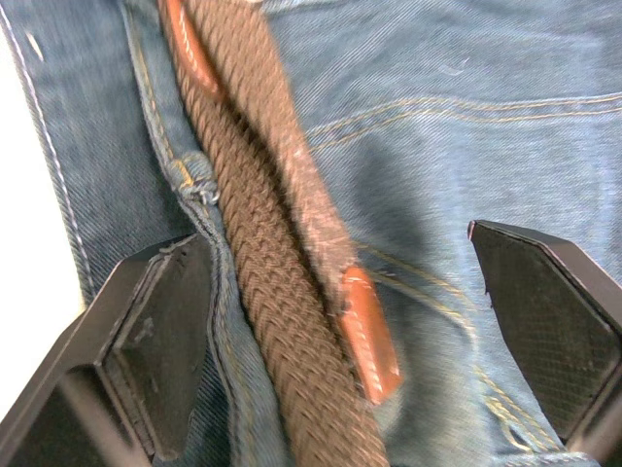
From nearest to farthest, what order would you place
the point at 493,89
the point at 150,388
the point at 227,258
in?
the point at 150,388
the point at 227,258
the point at 493,89

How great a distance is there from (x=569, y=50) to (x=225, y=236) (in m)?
0.164

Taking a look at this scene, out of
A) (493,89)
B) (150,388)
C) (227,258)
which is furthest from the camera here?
(493,89)

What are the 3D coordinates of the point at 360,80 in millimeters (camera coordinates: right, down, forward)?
(17, -50, 127)

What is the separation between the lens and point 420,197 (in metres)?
0.114

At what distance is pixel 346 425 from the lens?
8.2 centimetres

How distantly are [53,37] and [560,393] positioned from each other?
0.506ft

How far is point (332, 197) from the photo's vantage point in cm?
11.7

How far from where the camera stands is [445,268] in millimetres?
110

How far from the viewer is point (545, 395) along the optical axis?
0.241 feet

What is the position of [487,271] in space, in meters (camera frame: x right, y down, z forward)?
(0.044, 0.011, 0.095)

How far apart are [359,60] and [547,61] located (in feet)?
0.283

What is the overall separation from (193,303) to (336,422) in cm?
4.0

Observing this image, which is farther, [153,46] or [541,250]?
[153,46]

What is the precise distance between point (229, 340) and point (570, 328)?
71 millimetres

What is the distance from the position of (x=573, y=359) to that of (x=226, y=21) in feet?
0.371

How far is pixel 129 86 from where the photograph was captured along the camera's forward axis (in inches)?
4.42

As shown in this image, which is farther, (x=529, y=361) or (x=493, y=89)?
(x=493, y=89)

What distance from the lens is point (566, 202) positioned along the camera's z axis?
0.455 feet

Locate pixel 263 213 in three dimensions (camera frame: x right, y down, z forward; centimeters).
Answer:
(-1.2, -0.4, 9.8)

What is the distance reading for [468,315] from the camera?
0.356ft

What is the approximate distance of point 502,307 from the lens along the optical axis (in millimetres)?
88

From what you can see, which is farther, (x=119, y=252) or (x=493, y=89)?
(x=493, y=89)
